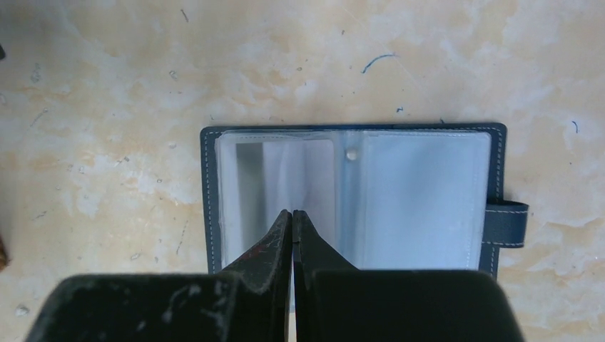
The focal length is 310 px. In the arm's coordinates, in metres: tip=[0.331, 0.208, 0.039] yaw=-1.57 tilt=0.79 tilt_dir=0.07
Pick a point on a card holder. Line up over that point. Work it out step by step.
Card holder: pixel (439, 159)
Going straight down, the gripper lands at: (297, 206)
Error right in the picture ~ 0.073 m
Error up in the picture ~ 0.027 m
Picture right, in the arm's axes = (cos(yaw), sin(yaw)) = (cos(-1.57), sin(-1.57)) = (0.001, -1.000)
Picture up, in the arm's axes = (-sin(yaw), cos(yaw)) = (1.000, 0.001)
Move = error right * picture right + error up * picture up = 0.073 * (0.001, -1.000) + 0.027 * (1.000, 0.001) = (0.027, -0.073) m
Goal = tip + move = (0.331, 0.208) + (0.027, -0.073) = (0.358, 0.135) m
Length of the move = sqrt(0.027**2 + (-0.073)**2) = 0.078 m
Lined up before the move (within 0.02 m)? 0.078 >= 0.02, so no
